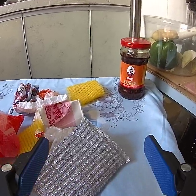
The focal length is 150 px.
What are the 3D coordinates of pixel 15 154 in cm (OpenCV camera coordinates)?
(-12.9, 8.9, 19.4)

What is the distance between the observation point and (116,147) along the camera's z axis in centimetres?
19.8

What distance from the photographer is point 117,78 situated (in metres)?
0.404

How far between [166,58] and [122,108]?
0.202 m

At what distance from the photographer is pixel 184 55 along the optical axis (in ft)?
1.179

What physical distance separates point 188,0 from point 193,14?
0.063 metres

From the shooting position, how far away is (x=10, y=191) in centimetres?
5.1

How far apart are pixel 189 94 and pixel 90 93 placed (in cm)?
23.6

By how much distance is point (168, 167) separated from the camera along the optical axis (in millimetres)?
72

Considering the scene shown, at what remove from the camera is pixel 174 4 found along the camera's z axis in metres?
0.626

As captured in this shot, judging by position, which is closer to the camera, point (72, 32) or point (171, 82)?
point (171, 82)

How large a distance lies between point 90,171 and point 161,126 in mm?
157

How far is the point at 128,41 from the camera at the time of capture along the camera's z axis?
28.2 centimetres

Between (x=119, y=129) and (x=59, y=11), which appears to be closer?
(x=119, y=129)

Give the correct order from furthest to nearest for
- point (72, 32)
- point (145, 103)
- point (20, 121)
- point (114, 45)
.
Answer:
point (114, 45) → point (72, 32) → point (145, 103) → point (20, 121)

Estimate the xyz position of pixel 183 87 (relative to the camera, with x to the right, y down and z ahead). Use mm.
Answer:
(213, -26, 324)

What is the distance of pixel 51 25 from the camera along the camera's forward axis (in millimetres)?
741
